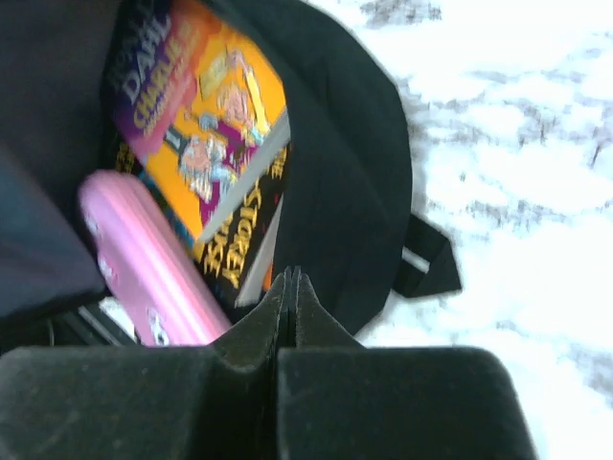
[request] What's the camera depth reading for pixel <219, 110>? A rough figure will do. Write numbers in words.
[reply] Two hundred fifty-nine millimetres
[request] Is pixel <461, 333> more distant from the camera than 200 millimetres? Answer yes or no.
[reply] Yes
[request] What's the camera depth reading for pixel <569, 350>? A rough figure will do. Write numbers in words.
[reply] Two hundred twenty-three millimetres
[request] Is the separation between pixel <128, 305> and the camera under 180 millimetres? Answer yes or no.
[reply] No
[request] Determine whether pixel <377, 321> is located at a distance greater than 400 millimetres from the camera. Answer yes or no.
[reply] No
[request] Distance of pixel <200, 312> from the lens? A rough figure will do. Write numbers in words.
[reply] Two hundred forty-six millimetres
